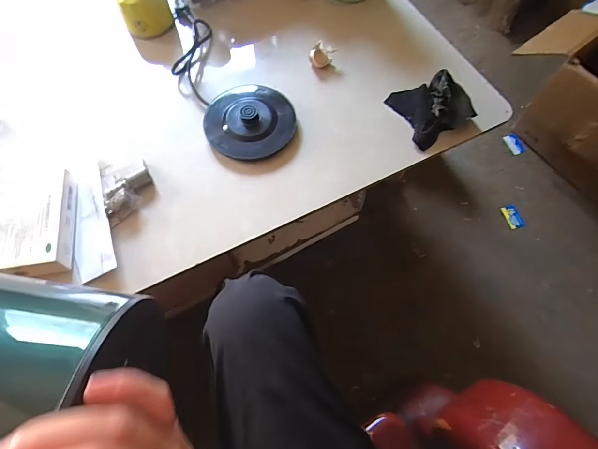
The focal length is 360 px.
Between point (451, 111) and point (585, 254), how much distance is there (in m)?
0.67

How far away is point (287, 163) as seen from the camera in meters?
0.56

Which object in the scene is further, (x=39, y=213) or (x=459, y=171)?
(x=459, y=171)

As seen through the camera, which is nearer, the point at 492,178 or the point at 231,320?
the point at 231,320

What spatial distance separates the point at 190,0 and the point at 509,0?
1183 millimetres

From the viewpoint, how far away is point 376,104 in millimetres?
609

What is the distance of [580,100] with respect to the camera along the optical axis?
890 mm

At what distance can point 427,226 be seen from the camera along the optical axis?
102.5 centimetres

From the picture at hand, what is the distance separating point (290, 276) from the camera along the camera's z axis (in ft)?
3.22

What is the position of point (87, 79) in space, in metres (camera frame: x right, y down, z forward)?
(-0.400, -0.275, 0.688)

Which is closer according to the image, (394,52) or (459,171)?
(394,52)

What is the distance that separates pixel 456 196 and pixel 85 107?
92.2 centimetres

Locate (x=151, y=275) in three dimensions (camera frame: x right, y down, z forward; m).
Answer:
(-0.198, 0.068, 0.488)

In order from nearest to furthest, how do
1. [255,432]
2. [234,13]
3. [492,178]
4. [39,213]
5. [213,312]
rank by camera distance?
[255,432], [213,312], [39,213], [234,13], [492,178]

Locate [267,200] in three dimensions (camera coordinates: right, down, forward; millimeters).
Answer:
(-46, -35, 530)

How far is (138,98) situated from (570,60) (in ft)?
3.33

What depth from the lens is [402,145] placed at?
566 mm

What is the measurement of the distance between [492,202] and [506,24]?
0.72 meters

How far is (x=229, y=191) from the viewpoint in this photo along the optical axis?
53.3cm

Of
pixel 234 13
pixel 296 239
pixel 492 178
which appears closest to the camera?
pixel 234 13

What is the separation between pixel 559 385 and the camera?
2.467 ft

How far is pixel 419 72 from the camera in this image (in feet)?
2.02

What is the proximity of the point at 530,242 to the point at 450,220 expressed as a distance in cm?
24.6
